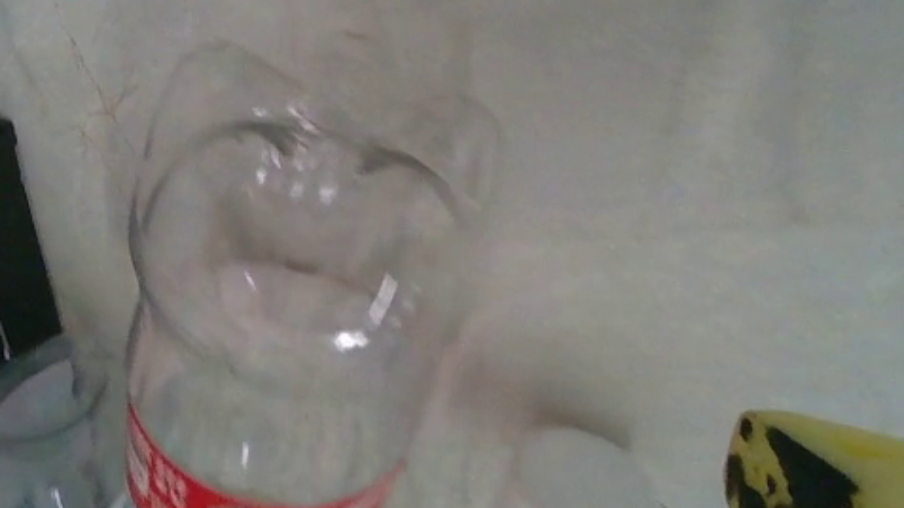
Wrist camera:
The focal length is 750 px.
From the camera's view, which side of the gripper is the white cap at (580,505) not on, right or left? left
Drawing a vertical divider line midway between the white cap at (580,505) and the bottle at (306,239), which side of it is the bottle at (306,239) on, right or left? left
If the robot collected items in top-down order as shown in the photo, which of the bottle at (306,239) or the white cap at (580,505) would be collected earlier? the bottle
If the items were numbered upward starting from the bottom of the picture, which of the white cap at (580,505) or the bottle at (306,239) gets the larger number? the bottle
